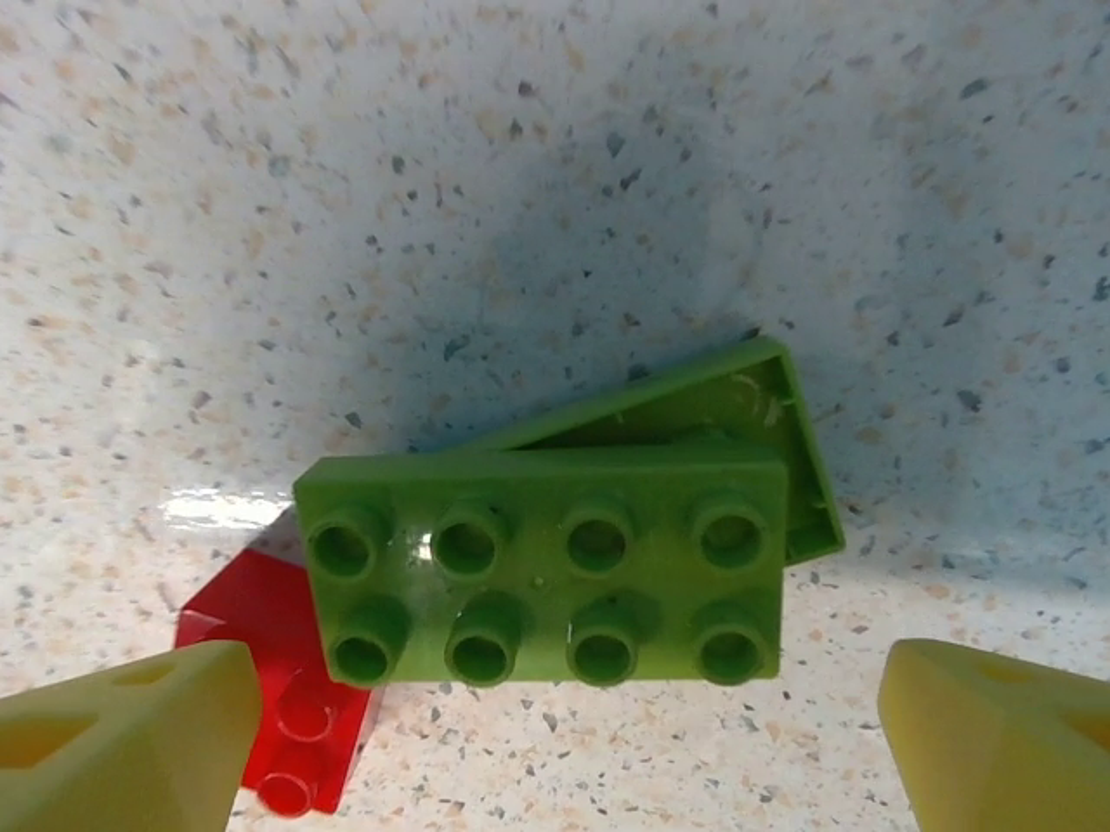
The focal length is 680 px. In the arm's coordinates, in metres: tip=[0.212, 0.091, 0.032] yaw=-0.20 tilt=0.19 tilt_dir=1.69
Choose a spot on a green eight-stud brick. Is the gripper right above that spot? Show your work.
Green eight-stud brick: at (545, 590)
Spot straight below the gripper: (567, 674)
Error right in the picture ~ -0.004 m
Error up in the picture ~ 0.013 m
Picture right, in the arm's axes = (cos(yaw), sin(yaw)) = (cos(-0.20), sin(-0.20)) = (0.980, -0.199)
Picture up, in the arm's axes = (-sin(yaw), cos(yaw)) = (0.199, 0.980)
Move = error right * picture right + error up * picture up = -0.004 * (0.980, -0.199) + 0.013 * (0.199, 0.980) = (-0.001, 0.014) m
Target = tip + move = (0.212, 0.091) + (-0.001, 0.014) = (0.211, 0.105) m
Distance to move = sqrt((-0.001)**2 + 0.014**2) = 0.014 m
Lined up (within 0.02 m)? 0.014 < 0.02, so yes
